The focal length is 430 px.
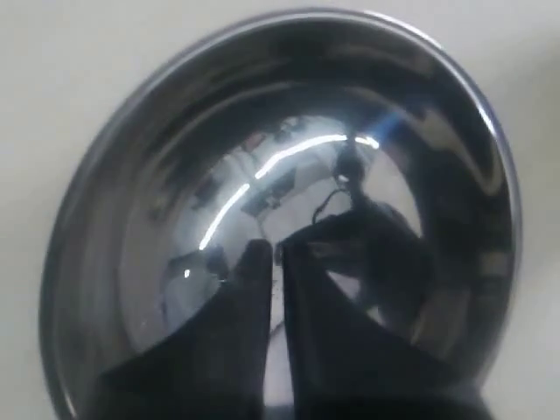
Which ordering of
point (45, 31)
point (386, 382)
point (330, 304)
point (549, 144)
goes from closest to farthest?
point (386, 382) < point (330, 304) < point (45, 31) < point (549, 144)

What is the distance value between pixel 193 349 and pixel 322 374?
0.02m

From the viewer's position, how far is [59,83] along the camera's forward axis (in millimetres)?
175

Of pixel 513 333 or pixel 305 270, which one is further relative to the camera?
pixel 513 333

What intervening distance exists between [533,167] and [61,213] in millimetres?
228

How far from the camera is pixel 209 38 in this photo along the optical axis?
17.7cm

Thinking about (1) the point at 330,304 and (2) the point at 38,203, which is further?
(2) the point at 38,203

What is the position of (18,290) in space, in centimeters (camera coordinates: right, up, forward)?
(-10.5, -4.1, 17.7)

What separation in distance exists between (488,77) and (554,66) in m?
0.04

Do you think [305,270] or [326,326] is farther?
[305,270]

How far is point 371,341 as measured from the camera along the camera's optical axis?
73 mm

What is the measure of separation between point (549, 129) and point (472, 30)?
6.8 centimetres

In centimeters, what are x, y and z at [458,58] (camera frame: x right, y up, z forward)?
(8.7, 6.4, 21.0)

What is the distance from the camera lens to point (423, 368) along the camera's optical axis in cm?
6.5

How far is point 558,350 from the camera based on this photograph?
9.38 inches

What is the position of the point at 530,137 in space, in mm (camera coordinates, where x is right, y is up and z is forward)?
(131, 27, 225)

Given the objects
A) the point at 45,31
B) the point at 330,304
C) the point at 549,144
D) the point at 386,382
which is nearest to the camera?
the point at 386,382

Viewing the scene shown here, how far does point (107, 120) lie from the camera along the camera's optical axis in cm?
17.8

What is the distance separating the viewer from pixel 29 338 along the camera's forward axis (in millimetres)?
179

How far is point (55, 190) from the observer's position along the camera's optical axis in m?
0.18

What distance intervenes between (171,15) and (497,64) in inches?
6.20

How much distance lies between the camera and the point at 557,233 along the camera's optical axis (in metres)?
0.23

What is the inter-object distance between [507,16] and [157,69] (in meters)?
0.17
